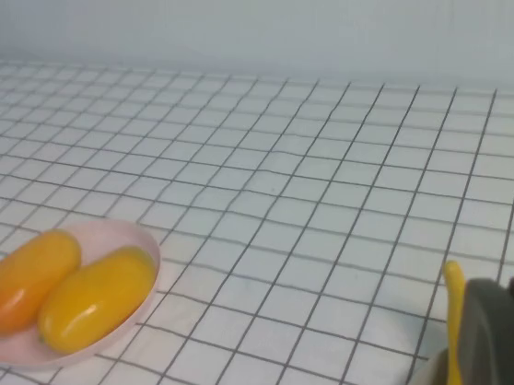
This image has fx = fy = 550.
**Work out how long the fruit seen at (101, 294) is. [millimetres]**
114

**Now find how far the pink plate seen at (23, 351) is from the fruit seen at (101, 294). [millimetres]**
81

